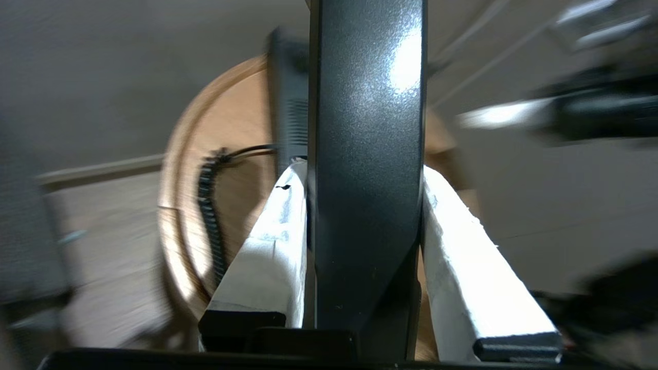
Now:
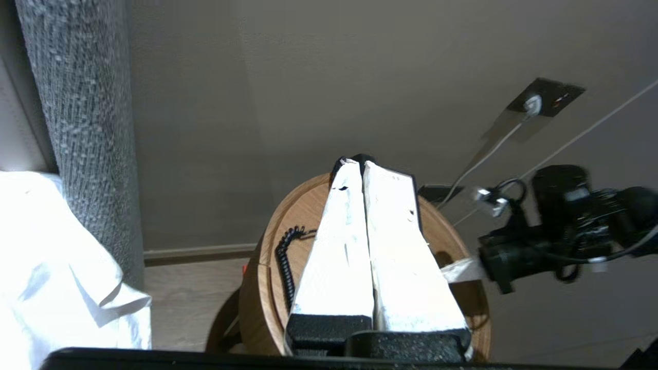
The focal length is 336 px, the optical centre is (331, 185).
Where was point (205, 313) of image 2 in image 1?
[148, 235]
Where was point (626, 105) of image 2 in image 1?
out of view
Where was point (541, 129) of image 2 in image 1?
out of view
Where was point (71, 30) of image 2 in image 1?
out of view
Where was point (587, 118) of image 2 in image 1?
out of view
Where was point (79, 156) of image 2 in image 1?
out of view
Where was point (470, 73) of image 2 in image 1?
out of view
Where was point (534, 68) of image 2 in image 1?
out of view
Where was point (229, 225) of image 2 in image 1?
[150, 134]
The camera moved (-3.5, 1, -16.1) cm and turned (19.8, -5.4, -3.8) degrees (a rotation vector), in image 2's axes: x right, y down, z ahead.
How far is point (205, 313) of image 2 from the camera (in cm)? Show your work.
Same point in image 1: (148, 235)
Lens distortion: small
Without the rotation = (148, 235) rotated by (-19.8, 5.4, 3.8) degrees = (163, 347)
Shift in x = 163 - 205 = -42 px
Pixels from centre = 163 - 331 = -168 px
Depth = (focal length * move right - pixels from centre * move ahead) / shift = (336 * (-3.5) - (-168) * (-16.1)) / (-42) = (-1176 - 2704.8) / (-42) = -3880.8 / (-42) = 92.4 cm
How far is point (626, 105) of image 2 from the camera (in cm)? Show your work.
Same point in image 1: out of view, so can't triangulate
Estimated depth ≈ 86.1 cm
